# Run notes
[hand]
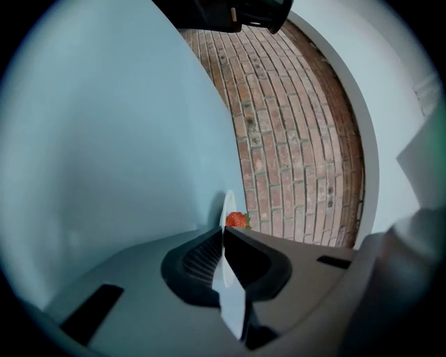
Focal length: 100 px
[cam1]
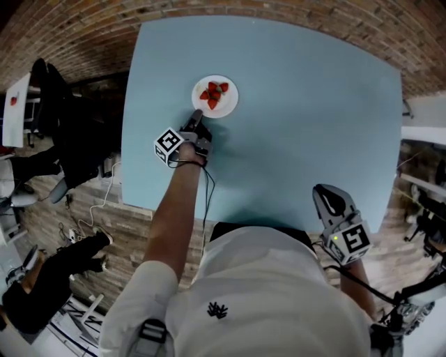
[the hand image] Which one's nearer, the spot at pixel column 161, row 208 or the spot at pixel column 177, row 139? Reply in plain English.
The spot at pixel column 161, row 208 sits closer.

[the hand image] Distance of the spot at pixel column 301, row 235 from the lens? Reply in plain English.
Somewhere near 43.2 cm.

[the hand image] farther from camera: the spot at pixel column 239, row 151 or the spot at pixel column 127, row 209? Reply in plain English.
My answer is the spot at pixel column 239, row 151.

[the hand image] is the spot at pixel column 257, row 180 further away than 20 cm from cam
Yes

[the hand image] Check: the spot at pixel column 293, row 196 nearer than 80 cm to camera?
Yes

